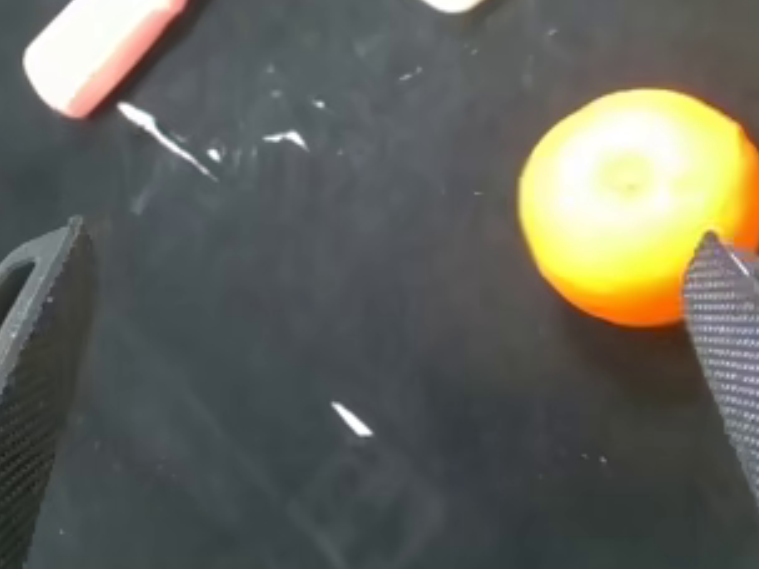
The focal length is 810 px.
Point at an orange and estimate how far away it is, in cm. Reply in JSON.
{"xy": [640, 200], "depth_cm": 23.8}
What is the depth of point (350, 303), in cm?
33.6
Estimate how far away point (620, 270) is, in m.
0.24
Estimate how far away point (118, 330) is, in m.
0.39
